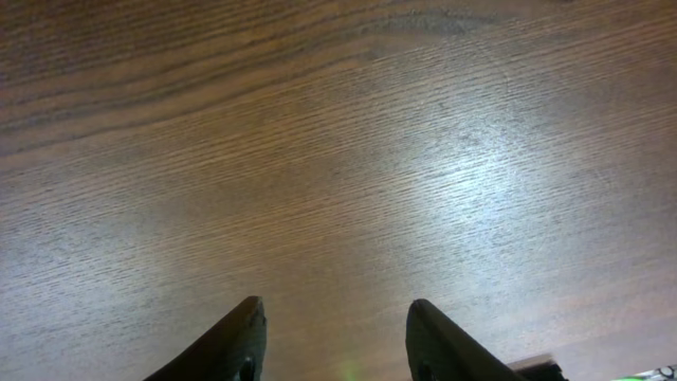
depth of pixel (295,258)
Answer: Approximately 219 mm.
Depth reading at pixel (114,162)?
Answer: Approximately 173 mm.
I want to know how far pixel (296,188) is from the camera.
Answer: Approximately 193 mm.
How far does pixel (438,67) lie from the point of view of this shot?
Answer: Approximately 167 mm.
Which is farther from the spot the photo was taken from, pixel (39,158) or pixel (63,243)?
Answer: Pixel (63,243).
